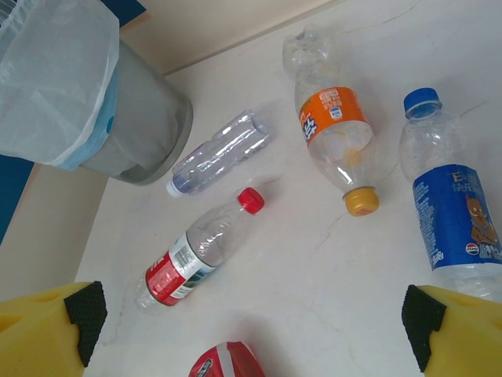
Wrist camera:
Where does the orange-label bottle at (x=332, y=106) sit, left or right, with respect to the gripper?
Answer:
Right, I think.
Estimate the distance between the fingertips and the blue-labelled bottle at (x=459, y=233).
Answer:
About 193 millimetres straight-line.
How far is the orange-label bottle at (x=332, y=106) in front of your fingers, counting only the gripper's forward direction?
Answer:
I'd say 254 millimetres.
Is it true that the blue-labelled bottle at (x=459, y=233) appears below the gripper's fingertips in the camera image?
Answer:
No.
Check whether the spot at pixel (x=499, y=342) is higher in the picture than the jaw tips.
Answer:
No.
